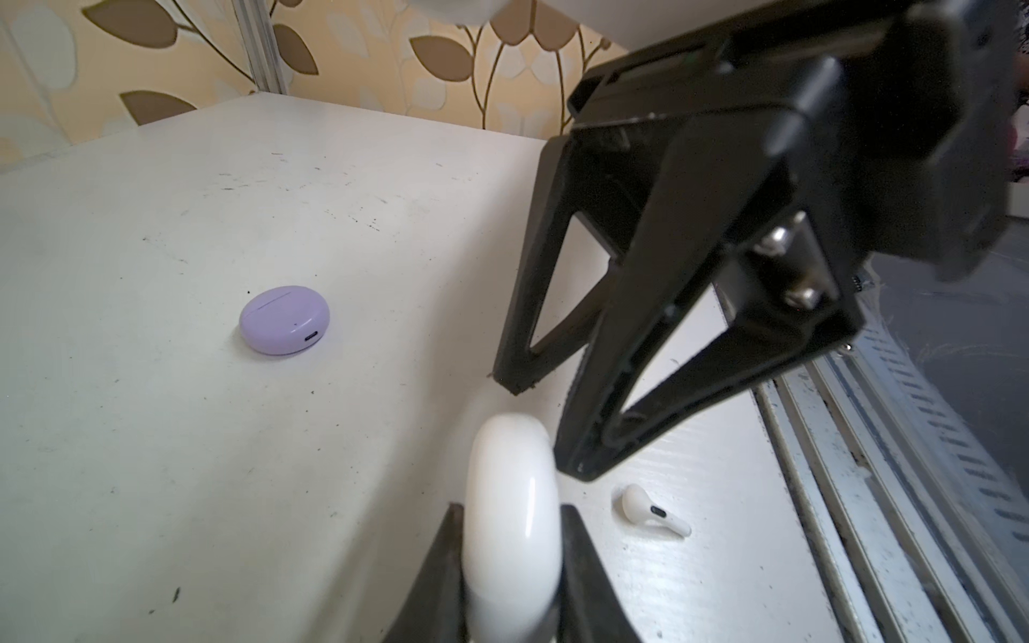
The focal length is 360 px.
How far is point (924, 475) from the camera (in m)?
0.201
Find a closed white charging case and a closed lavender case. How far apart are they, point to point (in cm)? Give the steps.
Closed white charging case: at (512, 545), depth ≈ 7.2 cm
Closed lavender case: at (284, 320), depth ≈ 21.9 cm
Gap across the image ≈ 14.6 cm
Depth gap = 21.9 - 7.2 = 14.7 cm
Straight-line distance = √(gap across the image² + depth gap²) = √(14.6² + 14.7²) = 20.7 cm
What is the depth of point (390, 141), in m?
0.508
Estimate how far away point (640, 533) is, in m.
0.170
